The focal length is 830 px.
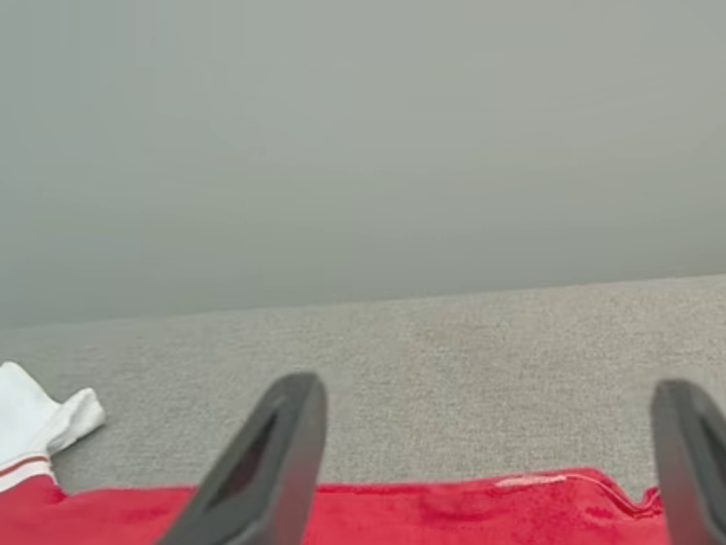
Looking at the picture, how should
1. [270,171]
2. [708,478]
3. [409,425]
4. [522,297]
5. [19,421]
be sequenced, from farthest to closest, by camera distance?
[270,171]
[522,297]
[19,421]
[409,425]
[708,478]

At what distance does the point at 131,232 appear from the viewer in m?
0.77

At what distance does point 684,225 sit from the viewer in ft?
2.03

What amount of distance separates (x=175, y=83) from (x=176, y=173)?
3.13 inches

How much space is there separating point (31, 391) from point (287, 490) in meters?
0.37

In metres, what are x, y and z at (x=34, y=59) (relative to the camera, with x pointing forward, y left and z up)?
(0.712, 0.266, 0.172)

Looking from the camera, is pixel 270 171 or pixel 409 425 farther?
pixel 270 171

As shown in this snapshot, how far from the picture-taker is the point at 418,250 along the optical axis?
0.70 meters

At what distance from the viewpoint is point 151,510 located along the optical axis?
0.33 m

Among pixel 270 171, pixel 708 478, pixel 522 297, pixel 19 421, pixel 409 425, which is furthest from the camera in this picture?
pixel 270 171

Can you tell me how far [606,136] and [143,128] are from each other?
14.91 inches

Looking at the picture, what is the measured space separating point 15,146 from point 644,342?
0.59m

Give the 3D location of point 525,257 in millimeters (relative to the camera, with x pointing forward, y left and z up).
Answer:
(670, -134, 12)

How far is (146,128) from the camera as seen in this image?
71.4cm

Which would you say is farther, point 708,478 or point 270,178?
point 270,178

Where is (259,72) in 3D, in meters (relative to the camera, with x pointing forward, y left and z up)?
(0.662, 0.079, 0.154)

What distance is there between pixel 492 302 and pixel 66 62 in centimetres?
43.4

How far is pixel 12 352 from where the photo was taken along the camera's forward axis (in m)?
0.52

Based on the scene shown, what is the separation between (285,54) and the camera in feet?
2.12

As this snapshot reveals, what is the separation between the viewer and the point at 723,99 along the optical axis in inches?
22.32

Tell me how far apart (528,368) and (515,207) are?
0.933 feet

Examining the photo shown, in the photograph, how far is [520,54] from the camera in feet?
1.95

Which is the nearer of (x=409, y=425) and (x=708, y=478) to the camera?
(x=708, y=478)
